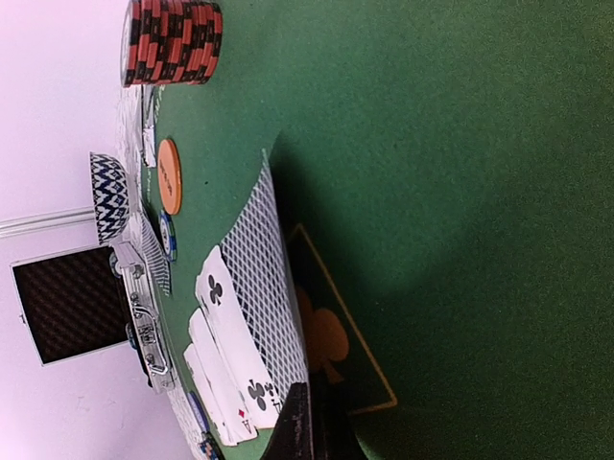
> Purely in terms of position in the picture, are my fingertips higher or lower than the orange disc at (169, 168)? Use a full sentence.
In the picture, the fingertips appear lower than the orange disc at (169, 168).
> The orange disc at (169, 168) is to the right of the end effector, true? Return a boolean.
false
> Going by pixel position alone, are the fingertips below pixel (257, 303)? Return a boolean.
True.
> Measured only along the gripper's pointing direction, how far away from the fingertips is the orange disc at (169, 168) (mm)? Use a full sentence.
To be level with the orange disc at (169, 168), the gripper must still advance 123 millimetres.
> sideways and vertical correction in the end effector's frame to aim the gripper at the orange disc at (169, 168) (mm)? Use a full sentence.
The gripper should go 87 millimetres to the left and 41 millimetres up.
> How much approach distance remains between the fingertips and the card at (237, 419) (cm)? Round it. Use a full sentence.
The along-axis distance from the fingertips to the card at (237, 419) works out to 4 centimetres.
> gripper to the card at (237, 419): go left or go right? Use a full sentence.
Horizontally, the card at (237, 419) is offset from the gripper to the left.
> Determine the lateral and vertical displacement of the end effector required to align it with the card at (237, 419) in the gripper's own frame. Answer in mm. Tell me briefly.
Shift 44 millimetres to the left and 87 millimetres down.
